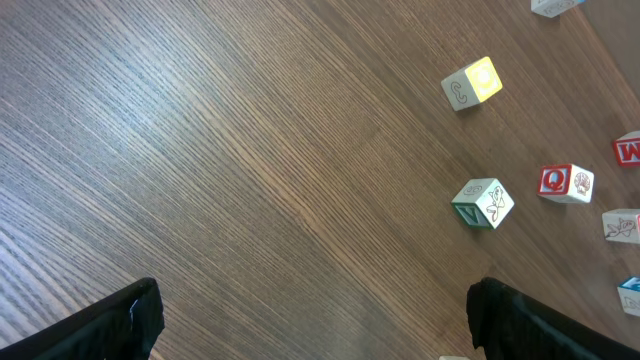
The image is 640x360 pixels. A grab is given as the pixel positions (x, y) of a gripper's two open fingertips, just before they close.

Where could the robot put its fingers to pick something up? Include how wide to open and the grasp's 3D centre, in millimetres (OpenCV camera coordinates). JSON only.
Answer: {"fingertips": [[449, 56], [482, 111]], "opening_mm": 57, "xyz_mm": [130, -86, 287]}

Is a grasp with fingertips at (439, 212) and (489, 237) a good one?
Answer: No

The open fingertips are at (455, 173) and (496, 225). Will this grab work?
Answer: Yes

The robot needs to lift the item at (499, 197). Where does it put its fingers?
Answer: [[467, 162], [484, 242]]

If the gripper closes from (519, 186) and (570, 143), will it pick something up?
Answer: No

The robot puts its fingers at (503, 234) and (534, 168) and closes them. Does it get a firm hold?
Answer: No

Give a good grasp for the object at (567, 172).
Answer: [[550, 215], [561, 156]]

